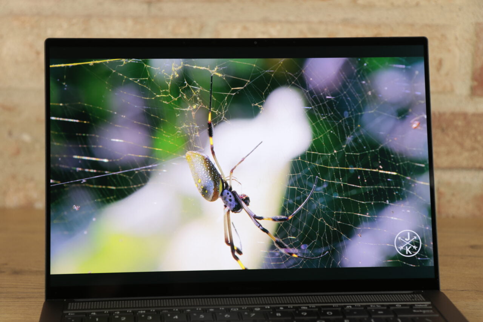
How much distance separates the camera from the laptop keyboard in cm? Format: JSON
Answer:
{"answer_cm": 49.6}
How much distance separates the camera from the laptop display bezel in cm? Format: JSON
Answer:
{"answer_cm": 53.2}
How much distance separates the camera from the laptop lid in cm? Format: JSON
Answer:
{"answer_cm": 54.9}
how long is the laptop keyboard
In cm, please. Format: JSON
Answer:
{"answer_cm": 27.8}
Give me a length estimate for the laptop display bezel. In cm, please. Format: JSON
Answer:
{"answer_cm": 30.9}
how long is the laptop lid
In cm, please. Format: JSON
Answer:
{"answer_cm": 31.1}
